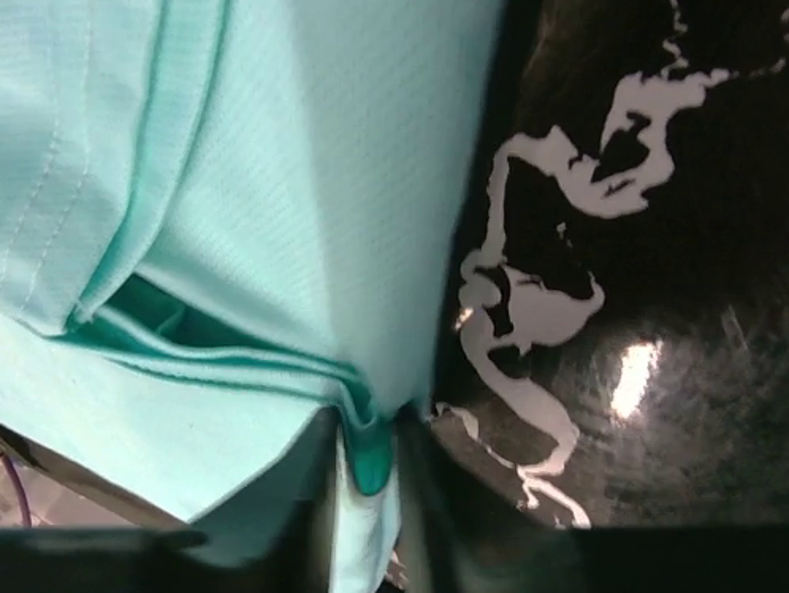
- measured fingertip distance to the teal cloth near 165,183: 7 cm
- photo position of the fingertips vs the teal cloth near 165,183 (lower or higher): lower
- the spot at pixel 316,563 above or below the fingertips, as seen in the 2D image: below
